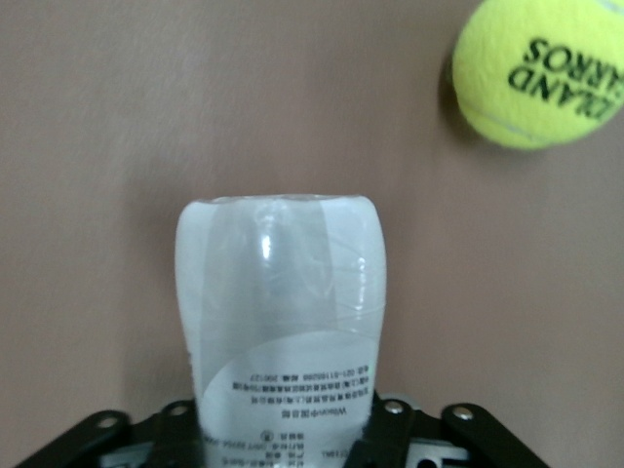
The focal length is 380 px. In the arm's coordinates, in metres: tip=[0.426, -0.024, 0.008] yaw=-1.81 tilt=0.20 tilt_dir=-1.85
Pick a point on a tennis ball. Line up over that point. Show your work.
Tennis ball: pixel (541, 72)
Spot straight below the gripper: (284, 355)
Gap right in the picture: about 0.089 m
Gap up in the picture: about 0.120 m
Picture right, in the arm's axes = (cos(yaw), sin(yaw)) = (cos(-1.81), sin(-1.81)) = (-0.237, -0.972)
Picture up, in the arm's axes = (-sin(yaw), cos(yaw)) = (0.972, -0.237)
Move = gap right * picture right + gap up * picture up = 0.089 * (-0.237, -0.972) + 0.120 * (0.972, -0.237) = (0.096, -0.115) m
Target = tip + move = (0.426, -0.024) + (0.096, -0.115) = (0.522, -0.139) m
Length of the move = sqrt(0.096^2 + (-0.115)^2) = 0.150 m
Lined up before moving (within 0.02 m)? 0.150 >= 0.02, so no
